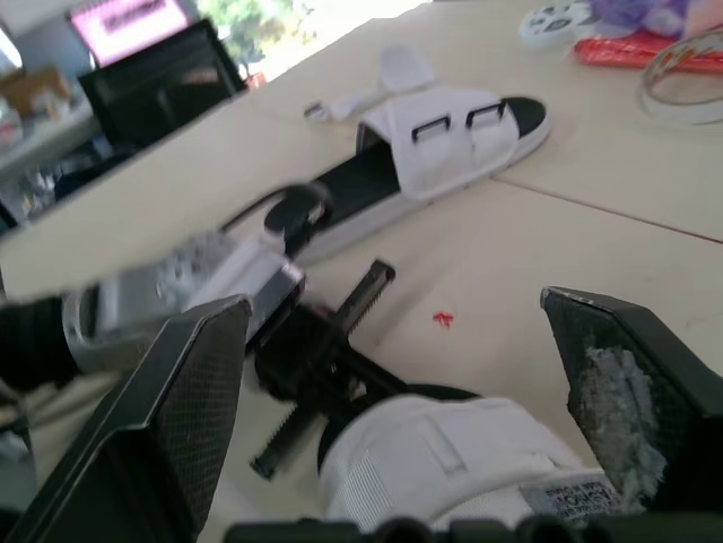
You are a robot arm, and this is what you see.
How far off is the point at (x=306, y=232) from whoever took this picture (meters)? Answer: 0.190 meters.
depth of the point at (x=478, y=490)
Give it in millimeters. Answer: 125 millimeters.
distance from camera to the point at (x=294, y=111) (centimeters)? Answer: 60.2 centimeters.
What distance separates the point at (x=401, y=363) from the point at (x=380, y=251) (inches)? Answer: 4.2 inches.
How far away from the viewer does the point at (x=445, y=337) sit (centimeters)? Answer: 27.1 centimeters.
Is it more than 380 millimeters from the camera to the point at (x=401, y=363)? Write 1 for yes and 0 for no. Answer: 0
